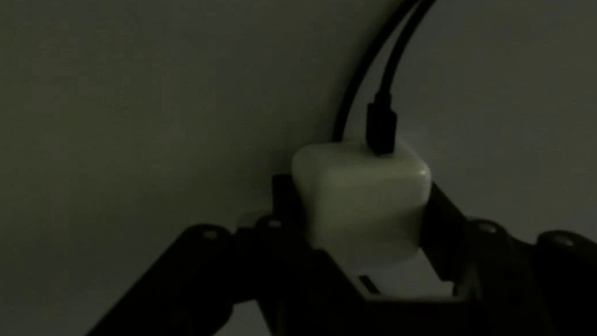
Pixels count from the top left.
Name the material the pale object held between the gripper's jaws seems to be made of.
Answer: Plastic
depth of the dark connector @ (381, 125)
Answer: about 14.0 cm
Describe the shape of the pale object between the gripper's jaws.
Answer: Boxy with rounded corners
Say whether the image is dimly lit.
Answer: Yes, it is dim.
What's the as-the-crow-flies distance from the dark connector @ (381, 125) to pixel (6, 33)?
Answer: about 13.1 cm
